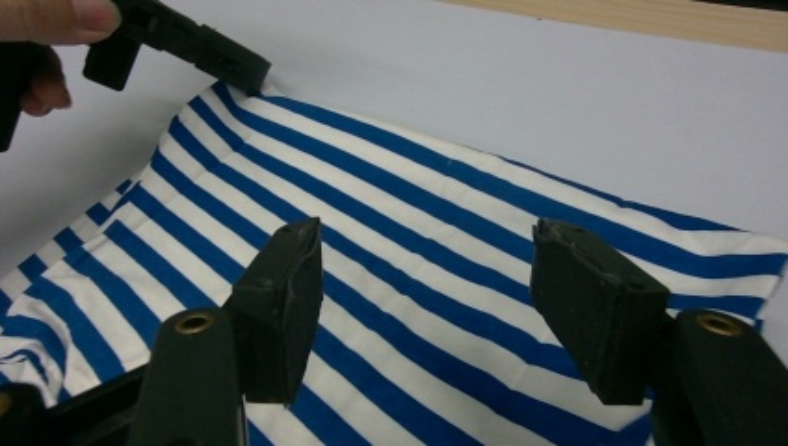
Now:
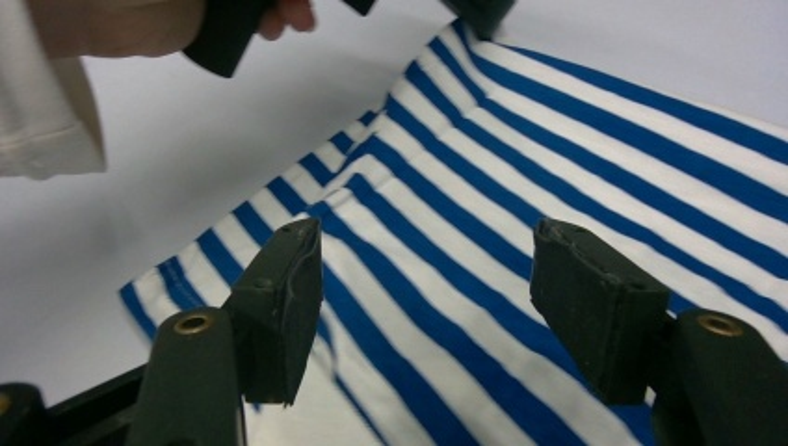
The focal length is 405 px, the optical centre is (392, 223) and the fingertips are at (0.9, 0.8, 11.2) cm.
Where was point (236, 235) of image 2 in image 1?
[19, 287]
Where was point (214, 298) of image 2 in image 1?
out of view
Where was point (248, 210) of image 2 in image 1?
[34, 262]
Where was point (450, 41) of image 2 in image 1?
[210, 99]
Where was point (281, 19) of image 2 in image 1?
[38, 100]
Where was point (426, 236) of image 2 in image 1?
[170, 266]
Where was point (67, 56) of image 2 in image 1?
out of view
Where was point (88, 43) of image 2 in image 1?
out of view
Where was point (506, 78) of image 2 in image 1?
[262, 125]
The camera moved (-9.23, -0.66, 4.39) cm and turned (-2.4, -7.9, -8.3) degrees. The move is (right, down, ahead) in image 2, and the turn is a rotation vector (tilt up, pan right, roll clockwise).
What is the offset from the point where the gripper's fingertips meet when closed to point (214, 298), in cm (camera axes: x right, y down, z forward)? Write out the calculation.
Match in image 1: out of view, so can't triangulate
Depth ≈ 15.4 cm
Right of the camera = (x - centre x) * depth / focal length = (214 - 392) * 15.4 / 405 = -6.8 cm
Down from the camera = (y - centre y) * depth / focal length = (298 - 223) * 15.4 / 405 = 2.9 cm
Offset = (right, down, depth) - fingertips = (-6.8, 2.9, 15.4) - (0.9, 0.8, 11.2) = (-7.7, 2.1, 4.2) cm
Between the fingers? no
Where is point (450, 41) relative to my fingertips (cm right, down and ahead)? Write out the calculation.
Match in image 1: (210, 99)
Lens distortion: small
Without the rotation = (210, 99) rotated by (2.4, 7.9, 8.3) degrees = (291, 66)
Shift in x = 291 - 450 = -159 px
Pixels from centre = 291 - 392 = -101 px
Depth = (focal length * move right - pixels from centre * move ahead) / shift = (405 * (-9.23) - (-101) * 4.39) / (-159) = (-3738.15 - (-443.39)) / (-159) = -3294.76 / (-159) = 20.7 cm
Right of the camera = (x - centre x) * depth / focal length = (450 - 392) * 20.7 / 405 = 3.0 cm
Down from the camera = (y - centre y) * depth / focal length = (41 - 223) * 20.7 / 405 = -9.3 cm
Offset = (right, down, depth) - fingertips = (3.0, -9.3, 20.7) - (0.9, 0.8, 11.2) = (2.1, -10.1, 9.5) cm
Between the fingers? no
